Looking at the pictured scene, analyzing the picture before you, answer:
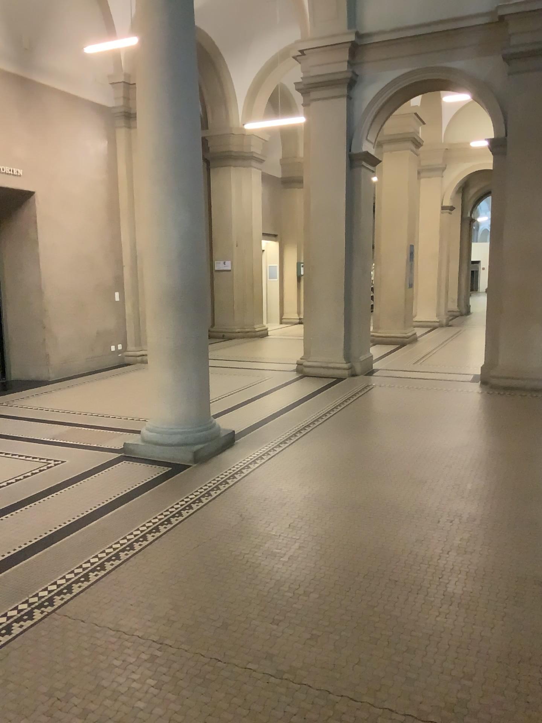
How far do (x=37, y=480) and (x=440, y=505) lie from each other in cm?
288

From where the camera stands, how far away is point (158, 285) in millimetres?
4934

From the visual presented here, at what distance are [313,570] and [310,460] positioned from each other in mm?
1792

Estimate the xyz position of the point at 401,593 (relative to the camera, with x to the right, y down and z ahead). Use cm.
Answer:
(63, 115, 288)

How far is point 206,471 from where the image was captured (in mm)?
4676

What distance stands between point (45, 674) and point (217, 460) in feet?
8.76

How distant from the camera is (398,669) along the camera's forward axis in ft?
7.68

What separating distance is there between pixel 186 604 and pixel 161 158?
351 centimetres

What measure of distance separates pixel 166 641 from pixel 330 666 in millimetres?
697

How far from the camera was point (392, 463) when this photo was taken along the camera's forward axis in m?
4.72

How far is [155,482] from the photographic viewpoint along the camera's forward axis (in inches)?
174

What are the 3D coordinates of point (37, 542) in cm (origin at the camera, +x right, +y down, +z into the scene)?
(-134, 108, 344)

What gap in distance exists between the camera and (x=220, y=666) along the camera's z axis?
237 centimetres

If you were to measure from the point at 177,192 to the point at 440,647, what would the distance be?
12.6 feet

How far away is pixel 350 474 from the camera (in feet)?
14.8

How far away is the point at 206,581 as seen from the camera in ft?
9.86

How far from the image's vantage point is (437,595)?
2861mm

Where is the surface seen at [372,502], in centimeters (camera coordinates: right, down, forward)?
(68, 99, 397)
